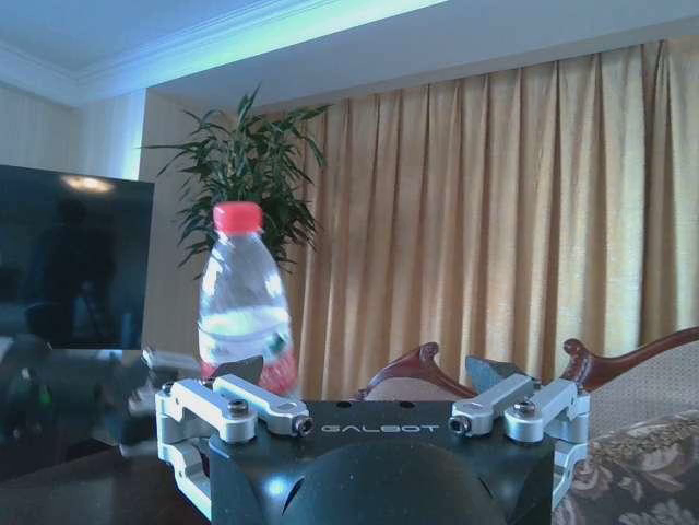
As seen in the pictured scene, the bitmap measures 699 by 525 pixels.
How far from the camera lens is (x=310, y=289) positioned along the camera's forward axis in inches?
112.83

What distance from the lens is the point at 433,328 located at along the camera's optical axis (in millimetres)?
2439

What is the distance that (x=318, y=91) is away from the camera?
2642 millimetres

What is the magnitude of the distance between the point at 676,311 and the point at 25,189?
317.7cm

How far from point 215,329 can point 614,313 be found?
84.01 inches

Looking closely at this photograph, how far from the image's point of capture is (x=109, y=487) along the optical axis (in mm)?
611

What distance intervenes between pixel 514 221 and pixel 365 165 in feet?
3.261

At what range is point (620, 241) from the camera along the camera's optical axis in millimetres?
1978

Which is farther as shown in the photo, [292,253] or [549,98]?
[292,253]

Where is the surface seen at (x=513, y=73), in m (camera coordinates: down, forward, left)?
(-1.040, 2.309, -0.918)

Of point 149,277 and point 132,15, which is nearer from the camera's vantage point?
point 132,15

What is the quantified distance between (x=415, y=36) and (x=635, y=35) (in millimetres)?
994

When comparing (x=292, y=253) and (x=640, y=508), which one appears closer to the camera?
(x=640, y=508)

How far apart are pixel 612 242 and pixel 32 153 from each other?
137.97 inches

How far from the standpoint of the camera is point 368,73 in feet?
7.772

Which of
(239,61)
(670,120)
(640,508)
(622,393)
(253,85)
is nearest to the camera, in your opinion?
(640,508)

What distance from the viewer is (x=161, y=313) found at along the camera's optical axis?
279.1 cm

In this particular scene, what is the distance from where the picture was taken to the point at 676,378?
1394mm

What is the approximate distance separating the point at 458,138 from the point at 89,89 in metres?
2.515

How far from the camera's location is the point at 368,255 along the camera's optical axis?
8.789 ft

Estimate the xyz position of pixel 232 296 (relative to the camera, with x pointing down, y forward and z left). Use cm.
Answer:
(2.3, 31.6, 8.3)

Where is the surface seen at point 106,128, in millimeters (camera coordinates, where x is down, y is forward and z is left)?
(-906, 2812, 1580)

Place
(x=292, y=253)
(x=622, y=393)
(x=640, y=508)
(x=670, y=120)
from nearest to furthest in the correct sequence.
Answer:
(x=640, y=508) → (x=622, y=393) → (x=670, y=120) → (x=292, y=253)
